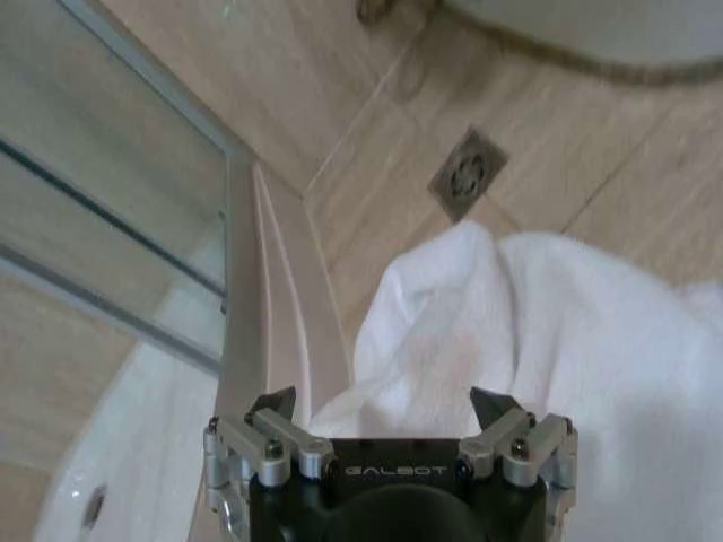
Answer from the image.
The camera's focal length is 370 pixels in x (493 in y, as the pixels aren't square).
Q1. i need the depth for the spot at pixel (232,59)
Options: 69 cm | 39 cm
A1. 69 cm

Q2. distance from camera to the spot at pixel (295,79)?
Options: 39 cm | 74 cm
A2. 74 cm

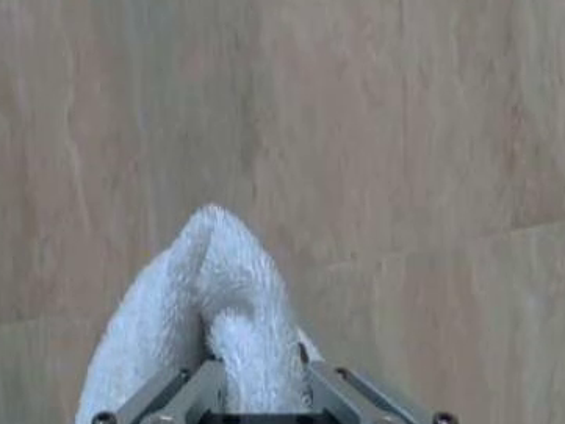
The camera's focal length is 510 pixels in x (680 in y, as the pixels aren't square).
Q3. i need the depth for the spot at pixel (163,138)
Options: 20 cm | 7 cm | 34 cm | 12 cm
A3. 34 cm

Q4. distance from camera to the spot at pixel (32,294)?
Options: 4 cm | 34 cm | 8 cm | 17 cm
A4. 34 cm

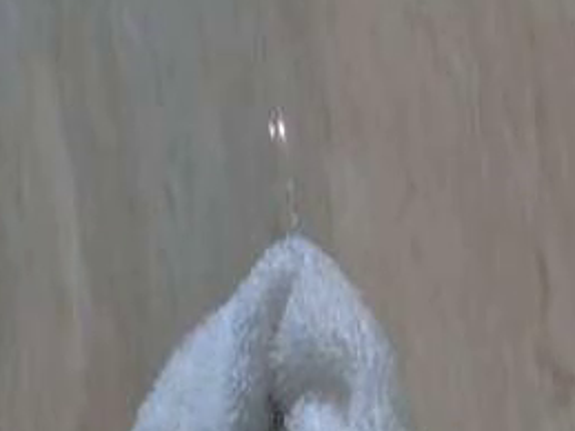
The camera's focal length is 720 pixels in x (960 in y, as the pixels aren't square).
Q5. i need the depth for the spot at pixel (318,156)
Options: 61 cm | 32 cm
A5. 32 cm

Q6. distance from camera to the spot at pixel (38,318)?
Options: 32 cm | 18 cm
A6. 32 cm

